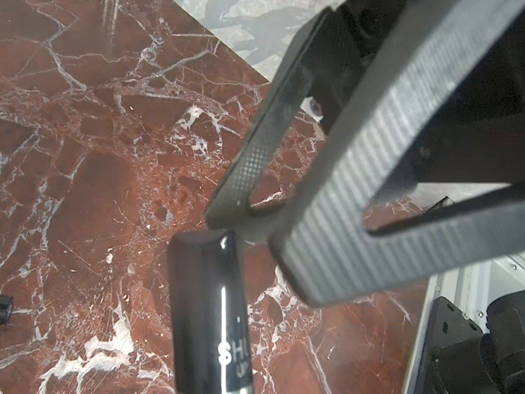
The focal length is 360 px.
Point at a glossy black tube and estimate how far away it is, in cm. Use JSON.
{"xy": [205, 269], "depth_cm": 8.7}
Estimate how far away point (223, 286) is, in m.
0.087
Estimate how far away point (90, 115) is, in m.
0.411
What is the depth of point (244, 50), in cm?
66.6
